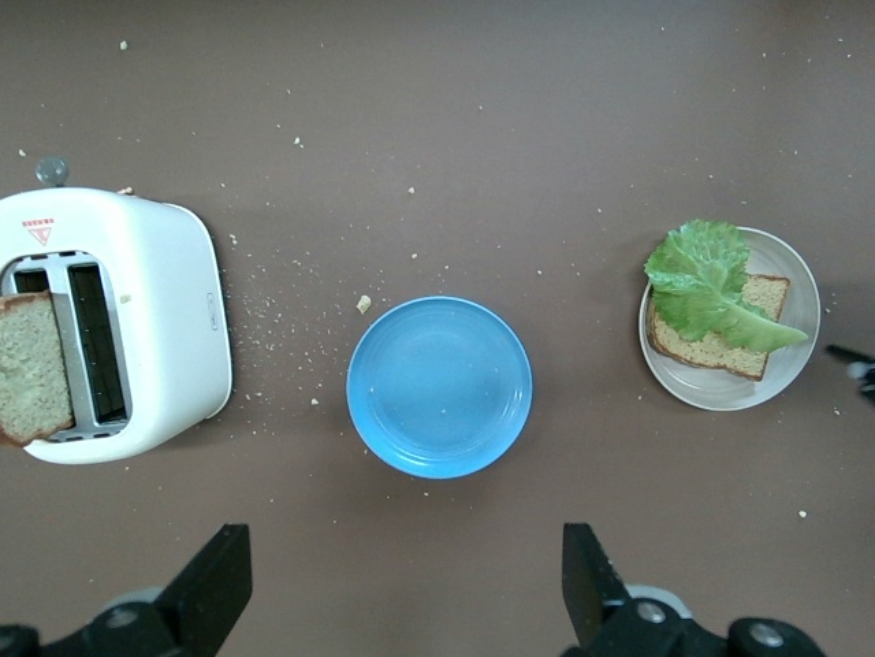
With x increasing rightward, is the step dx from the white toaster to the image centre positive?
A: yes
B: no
A
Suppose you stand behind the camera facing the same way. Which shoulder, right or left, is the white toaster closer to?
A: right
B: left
B
